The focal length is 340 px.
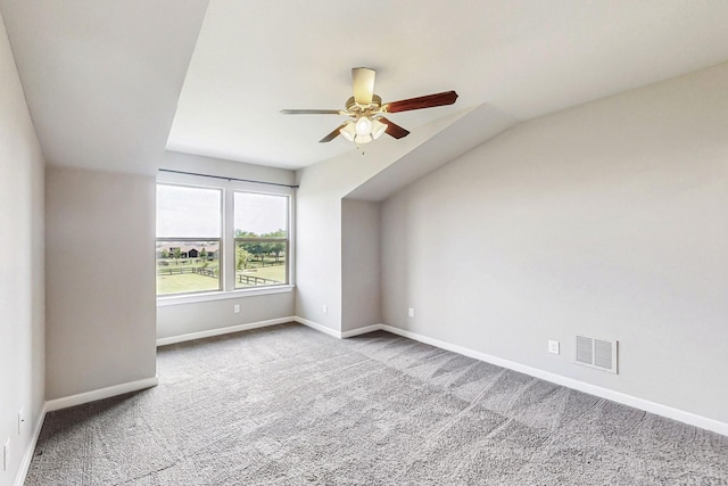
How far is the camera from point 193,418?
8.58 ft

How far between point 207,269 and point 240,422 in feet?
9.14

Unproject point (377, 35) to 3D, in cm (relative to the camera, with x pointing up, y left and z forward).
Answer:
(123, -8, 201)

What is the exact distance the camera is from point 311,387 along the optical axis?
316cm

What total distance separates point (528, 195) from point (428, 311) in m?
1.88

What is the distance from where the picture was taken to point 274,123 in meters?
3.42

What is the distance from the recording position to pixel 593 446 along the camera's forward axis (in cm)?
226

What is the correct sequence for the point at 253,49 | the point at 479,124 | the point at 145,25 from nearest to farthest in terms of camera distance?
the point at 145,25 → the point at 253,49 → the point at 479,124

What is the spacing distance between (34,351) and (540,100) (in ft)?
14.1

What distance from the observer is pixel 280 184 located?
5367 millimetres

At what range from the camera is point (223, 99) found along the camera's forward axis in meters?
2.86

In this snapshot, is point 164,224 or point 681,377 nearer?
point 681,377

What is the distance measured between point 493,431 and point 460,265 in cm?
195

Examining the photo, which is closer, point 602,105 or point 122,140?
point 122,140

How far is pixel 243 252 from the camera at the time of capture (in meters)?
5.11

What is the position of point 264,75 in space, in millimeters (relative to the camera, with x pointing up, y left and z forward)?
(1221, 727, 2471)

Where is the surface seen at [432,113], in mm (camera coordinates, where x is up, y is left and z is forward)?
(1228, -651, 3203)

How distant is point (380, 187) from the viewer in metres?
4.50

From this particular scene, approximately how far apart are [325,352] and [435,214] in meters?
2.17

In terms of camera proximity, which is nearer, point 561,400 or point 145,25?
point 145,25

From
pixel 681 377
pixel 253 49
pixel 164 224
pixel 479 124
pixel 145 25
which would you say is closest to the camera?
pixel 145 25

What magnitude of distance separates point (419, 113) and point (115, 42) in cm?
236

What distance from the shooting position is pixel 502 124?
135 inches
